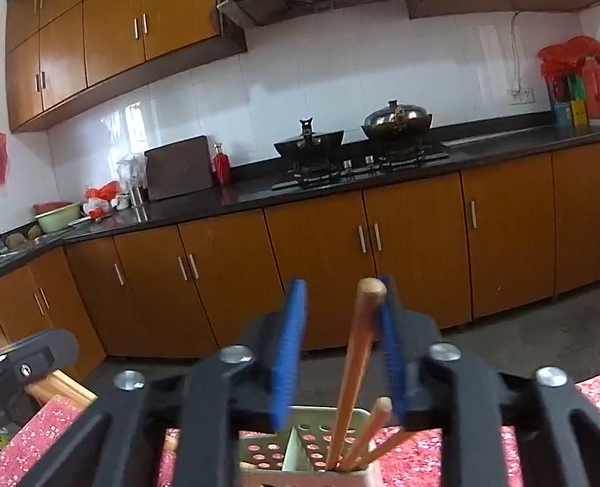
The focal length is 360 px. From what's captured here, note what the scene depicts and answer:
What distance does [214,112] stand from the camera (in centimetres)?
181.0

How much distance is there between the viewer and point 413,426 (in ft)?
0.22

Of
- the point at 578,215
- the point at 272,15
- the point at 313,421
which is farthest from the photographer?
the point at 272,15

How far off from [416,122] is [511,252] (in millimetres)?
669

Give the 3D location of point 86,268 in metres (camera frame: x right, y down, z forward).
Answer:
(-1.098, 0.159, 1.587)

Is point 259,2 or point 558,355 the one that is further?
point 259,2

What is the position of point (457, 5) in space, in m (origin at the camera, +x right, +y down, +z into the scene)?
(0.745, -1.140, 1.310)

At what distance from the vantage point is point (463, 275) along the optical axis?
4.343 ft

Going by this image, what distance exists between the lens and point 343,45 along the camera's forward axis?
5.265ft

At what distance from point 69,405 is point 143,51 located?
1.53 metres

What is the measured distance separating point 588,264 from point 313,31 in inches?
70.62

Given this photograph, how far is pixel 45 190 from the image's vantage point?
202.7 centimetres

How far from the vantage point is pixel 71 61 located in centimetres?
146.2

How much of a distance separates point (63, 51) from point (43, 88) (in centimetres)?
25.9

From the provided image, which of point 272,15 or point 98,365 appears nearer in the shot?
point 272,15

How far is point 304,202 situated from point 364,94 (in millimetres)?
762

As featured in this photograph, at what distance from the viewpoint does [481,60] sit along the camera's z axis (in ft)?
4.96

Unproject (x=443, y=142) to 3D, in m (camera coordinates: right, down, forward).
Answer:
(0.726, -0.502, 1.645)

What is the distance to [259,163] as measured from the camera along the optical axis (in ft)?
6.05

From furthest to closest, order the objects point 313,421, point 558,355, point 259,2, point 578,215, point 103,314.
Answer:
point 103,314 > point 259,2 > point 578,215 > point 558,355 > point 313,421

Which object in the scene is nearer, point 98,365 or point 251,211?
point 251,211

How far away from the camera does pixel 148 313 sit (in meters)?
1.59

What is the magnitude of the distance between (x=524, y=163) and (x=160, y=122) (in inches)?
74.00
